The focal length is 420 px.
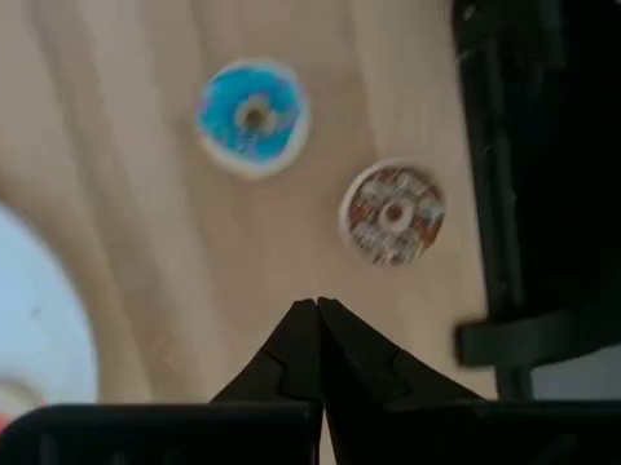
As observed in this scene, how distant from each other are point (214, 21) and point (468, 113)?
12.6cm

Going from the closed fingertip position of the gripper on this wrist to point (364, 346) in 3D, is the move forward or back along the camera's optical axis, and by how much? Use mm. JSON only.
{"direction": "back", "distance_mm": 32}

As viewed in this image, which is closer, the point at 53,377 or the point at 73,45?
the point at 73,45

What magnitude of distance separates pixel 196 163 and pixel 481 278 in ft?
0.512

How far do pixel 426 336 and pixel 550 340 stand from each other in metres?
0.064

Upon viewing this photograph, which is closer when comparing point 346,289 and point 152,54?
point 152,54

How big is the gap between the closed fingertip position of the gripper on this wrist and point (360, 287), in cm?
11.0

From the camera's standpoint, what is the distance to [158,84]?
18.4 centimetres

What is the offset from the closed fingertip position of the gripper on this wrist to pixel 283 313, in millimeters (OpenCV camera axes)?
(-14, 21, 104)

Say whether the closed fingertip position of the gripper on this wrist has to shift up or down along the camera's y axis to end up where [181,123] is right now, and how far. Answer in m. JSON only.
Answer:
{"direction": "up", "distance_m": 0.071}

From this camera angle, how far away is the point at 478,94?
20.6 cm

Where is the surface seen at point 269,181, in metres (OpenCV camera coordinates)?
(-0.020, -0.024, 0.200)

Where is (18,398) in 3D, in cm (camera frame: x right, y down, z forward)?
(-14.6, 8.3, 19.4)

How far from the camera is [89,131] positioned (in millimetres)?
184

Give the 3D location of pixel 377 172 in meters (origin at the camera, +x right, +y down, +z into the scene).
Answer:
(0.029, -0.027, 0.190)

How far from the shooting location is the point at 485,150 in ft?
0.695

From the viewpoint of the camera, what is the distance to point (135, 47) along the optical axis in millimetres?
180

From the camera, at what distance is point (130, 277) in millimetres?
199

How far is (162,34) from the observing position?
0.180 meters

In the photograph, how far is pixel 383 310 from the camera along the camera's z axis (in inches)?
8.69

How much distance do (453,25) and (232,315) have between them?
0.173m

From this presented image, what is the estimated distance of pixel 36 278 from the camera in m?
0.185

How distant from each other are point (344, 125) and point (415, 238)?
62mm

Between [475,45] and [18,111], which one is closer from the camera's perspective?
[18,111]

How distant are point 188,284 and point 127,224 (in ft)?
0.137
